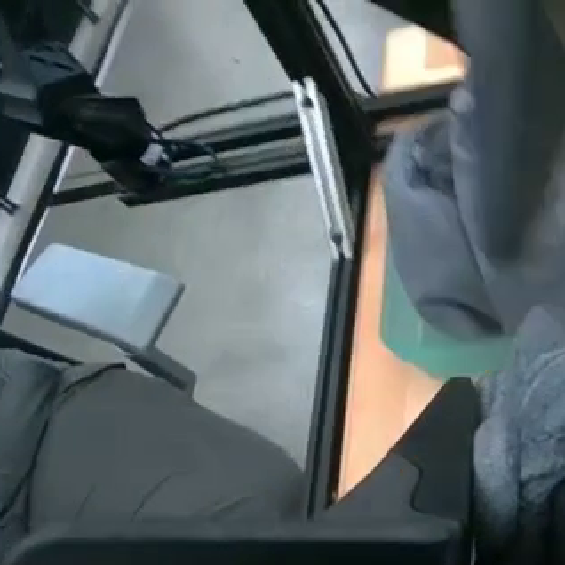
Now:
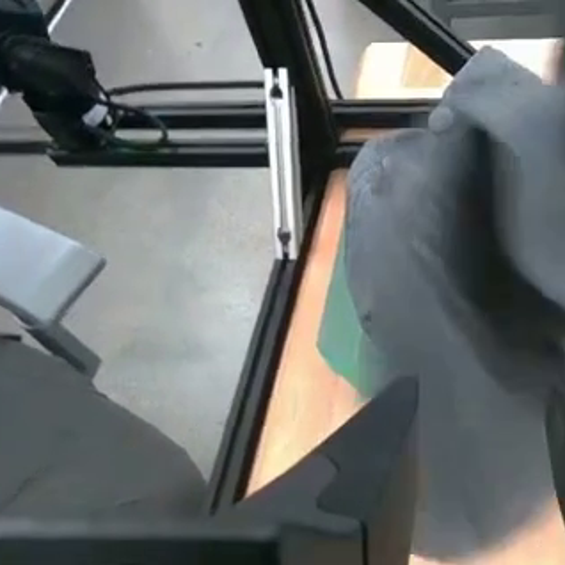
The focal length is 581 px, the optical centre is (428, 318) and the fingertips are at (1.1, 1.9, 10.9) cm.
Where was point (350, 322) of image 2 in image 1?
[408, 311]
